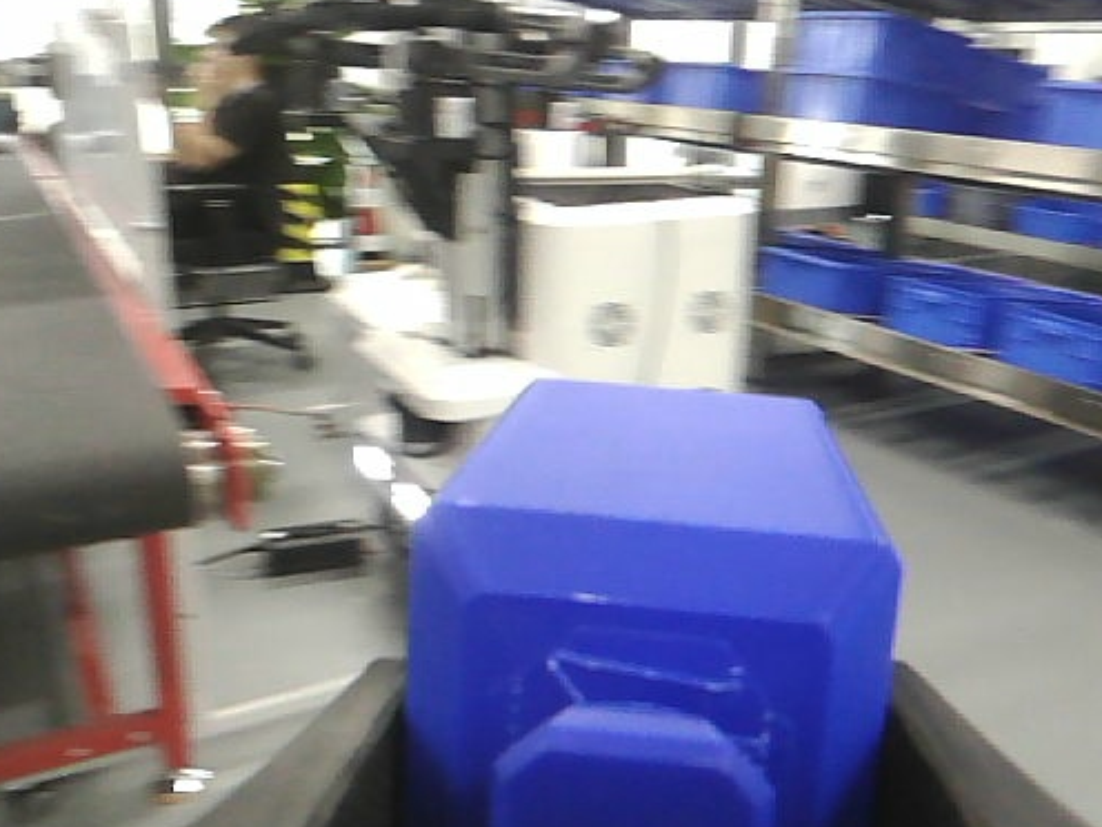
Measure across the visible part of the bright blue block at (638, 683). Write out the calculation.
Physical span ≈ 4.7 cm
Opposite edges: (407, 665), (890, 703)
Span in pixels = sqrt((890 - 407)^2 + (703 - 665)^2) = 484 px
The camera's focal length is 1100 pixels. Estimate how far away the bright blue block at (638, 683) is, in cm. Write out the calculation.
Depth = focal length * physical span / span in pixels = 1100 * 4.7 / 484 = 10.7 cm
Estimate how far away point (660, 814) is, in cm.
9.6
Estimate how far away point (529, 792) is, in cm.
9.6
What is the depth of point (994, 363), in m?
2.937
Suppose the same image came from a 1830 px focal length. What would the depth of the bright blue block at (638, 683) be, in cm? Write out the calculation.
Depth = focal length * physical span / span in pixels = 1830 * 4.7 / 484 = 17.8 cm
